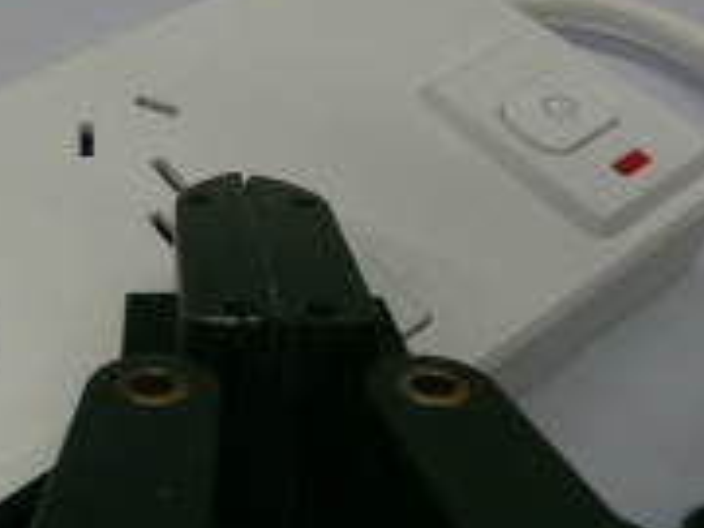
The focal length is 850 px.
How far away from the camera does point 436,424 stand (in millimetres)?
70

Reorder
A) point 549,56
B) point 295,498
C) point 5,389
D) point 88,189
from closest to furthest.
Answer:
point 295,498 < point 5,389 < point 88,189 < point 549,56

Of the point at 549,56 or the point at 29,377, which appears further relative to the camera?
the point at 549,56

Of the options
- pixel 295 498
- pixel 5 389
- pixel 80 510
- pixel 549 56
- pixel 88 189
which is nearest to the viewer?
pixel 80 510

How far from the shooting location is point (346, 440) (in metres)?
0.081

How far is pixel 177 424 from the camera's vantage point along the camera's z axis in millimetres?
67

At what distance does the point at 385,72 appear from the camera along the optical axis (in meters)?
0.147

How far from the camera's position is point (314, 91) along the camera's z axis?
14.2 cm

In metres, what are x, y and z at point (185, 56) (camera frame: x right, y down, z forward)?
(-0.029, -0.036, 0.144)

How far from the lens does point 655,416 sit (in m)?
0.144

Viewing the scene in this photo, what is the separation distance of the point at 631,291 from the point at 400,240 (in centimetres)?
3.9

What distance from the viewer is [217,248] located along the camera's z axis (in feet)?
0.291

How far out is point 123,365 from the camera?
0.074 m

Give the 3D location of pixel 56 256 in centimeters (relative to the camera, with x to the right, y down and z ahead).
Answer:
(-4.2, -0.1, 11.6)

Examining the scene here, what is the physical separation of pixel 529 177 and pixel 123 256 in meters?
0.062

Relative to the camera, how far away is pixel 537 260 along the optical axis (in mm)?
128

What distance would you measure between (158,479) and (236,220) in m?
0.039

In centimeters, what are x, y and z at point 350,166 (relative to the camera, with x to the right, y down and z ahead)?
(-0.1, -1.5, 13.3)

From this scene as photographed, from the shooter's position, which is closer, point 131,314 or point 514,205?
point 131,314

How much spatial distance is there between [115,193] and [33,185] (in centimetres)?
1.3

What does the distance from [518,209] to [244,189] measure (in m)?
0.044
